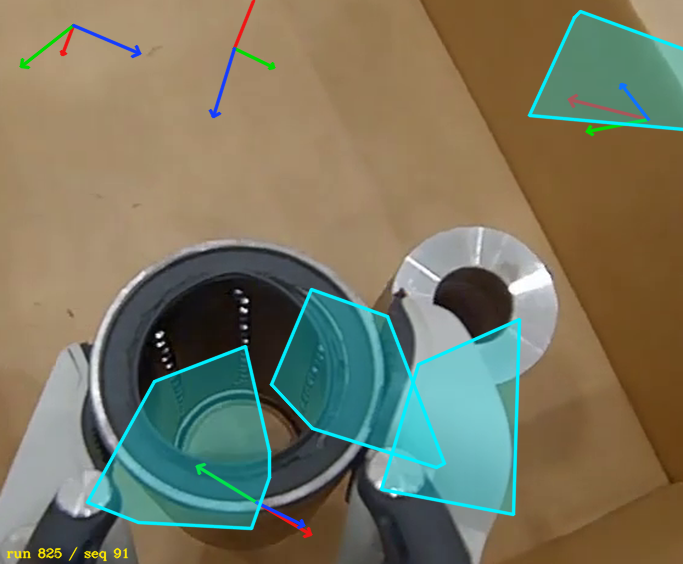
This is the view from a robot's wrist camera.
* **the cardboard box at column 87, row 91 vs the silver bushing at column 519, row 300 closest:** the silver bushing
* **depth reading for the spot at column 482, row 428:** 10 centimeters
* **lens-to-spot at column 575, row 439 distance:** 18 centimeters
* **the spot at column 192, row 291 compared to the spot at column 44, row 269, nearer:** the spot at column 192, row 291
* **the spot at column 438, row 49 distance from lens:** 21 centimeters
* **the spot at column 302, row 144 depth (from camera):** 20 centimeters
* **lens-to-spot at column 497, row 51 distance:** 19 centimeters
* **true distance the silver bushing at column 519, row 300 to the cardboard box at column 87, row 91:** 16 centimeters
